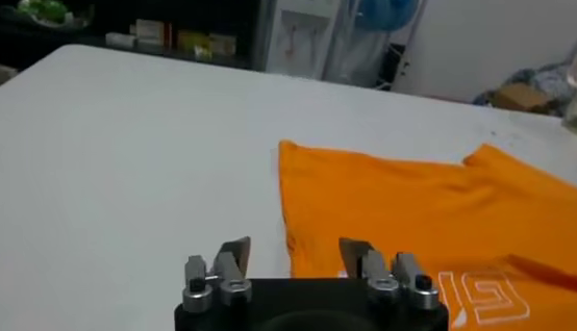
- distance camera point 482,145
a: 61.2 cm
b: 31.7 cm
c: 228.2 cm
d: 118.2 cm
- a
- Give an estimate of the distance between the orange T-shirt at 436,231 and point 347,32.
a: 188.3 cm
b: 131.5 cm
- a
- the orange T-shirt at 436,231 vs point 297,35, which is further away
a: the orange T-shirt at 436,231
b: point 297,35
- b
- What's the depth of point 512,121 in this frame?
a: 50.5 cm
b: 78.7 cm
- b
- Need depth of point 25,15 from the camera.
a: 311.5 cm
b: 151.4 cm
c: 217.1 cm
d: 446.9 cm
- b
